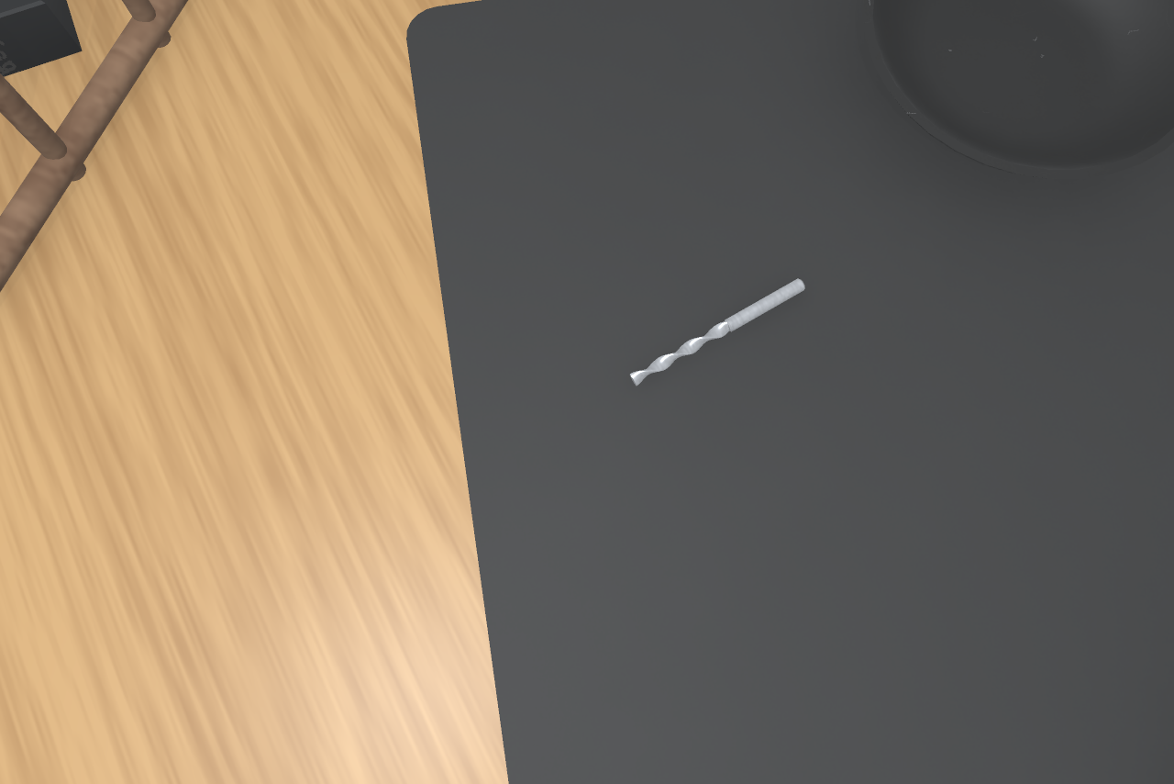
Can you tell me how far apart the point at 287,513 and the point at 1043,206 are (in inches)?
9.19

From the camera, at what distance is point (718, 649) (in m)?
0.236

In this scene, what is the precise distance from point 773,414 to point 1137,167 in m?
0.139

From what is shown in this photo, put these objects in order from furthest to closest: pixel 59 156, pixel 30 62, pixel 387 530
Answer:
1. pixel 30 62
2. pixel 59 156
3. pixel 387 530

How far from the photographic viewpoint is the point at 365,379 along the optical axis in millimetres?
259

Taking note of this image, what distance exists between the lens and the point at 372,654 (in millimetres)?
235

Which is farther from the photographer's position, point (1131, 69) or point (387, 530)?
point (1131, 69)

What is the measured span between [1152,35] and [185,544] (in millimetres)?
317

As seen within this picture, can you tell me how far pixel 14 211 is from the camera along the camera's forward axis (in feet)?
0.858

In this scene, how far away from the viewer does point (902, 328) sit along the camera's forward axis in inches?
10.39

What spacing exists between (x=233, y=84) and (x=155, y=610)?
159 millimetres

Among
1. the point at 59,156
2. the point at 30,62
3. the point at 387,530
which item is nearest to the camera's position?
the point at 387,530

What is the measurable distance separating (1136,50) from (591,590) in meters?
0.233

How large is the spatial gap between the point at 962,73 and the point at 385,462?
0.209 metres

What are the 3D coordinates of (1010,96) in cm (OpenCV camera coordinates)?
(12.9, -9.0, 28.4)

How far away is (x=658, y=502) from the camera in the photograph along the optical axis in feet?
0.813

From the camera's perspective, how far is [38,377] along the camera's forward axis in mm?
258

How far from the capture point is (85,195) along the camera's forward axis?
0.277 metres

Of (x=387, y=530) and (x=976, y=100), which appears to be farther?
(x=976, y=100)

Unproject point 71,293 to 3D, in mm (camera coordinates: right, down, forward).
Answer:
(-147, -28, 267)

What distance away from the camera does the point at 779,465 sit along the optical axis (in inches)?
9.88

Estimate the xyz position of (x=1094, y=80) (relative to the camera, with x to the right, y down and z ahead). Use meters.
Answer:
(0.156, -0.095, 0.286)
